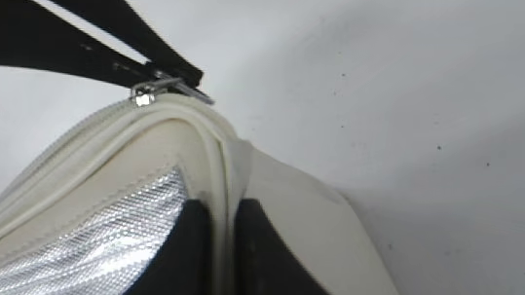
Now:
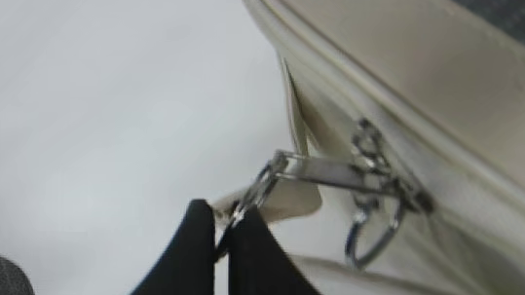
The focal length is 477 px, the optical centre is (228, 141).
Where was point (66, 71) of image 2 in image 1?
[31, 151]
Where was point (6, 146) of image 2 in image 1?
out of view
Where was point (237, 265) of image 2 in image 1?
on the gripper
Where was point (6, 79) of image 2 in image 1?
out of view
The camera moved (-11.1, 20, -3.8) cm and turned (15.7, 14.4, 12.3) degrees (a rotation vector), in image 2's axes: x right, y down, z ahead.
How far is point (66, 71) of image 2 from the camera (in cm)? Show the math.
Match in image 1: (31, 151)
Lens distortion: small
With the camera's turn undone = (31, 151) rotated by (-15.7, -14.4, -12.3) degrees = (-124, 366)
Parallax in y = 366 − 71 = 295 px
Pixels from centre = 366 − 141 = 225 px
Depth = (focal length × move down − pixels from centre × move ahead) / parallax = (477 × 20 − 225 × (-3.8)) / 295 = (9540 − (-855)) / 295 = 10395 / 295 = 35.2 cm
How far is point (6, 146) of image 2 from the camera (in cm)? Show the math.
Match in image 1: out of view, so can't triangulate
Depth by eye ≈ 34.5 cm
